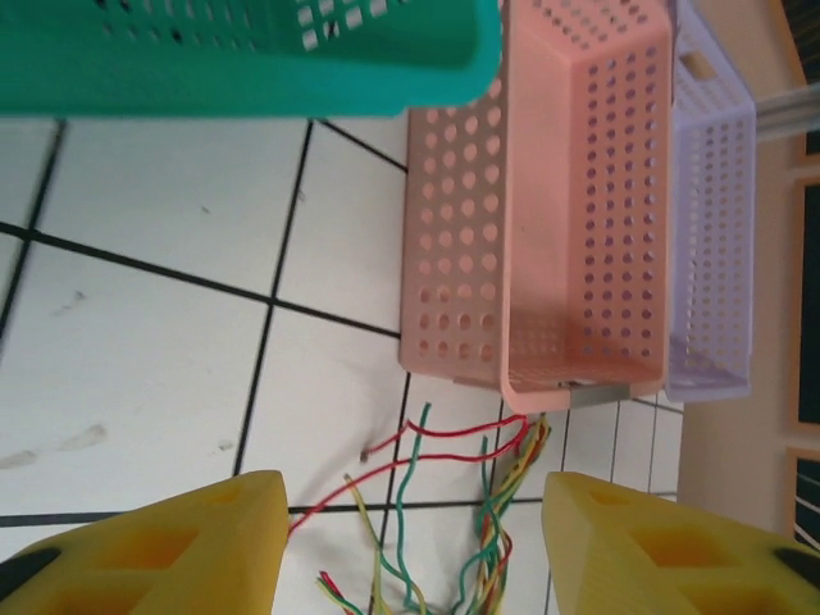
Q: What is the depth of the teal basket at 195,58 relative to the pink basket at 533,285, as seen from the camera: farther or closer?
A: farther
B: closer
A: B
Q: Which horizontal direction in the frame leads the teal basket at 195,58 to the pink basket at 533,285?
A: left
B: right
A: B
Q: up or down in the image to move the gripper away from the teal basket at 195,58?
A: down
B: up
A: A
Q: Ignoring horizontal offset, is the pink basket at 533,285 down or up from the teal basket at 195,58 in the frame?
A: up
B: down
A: B
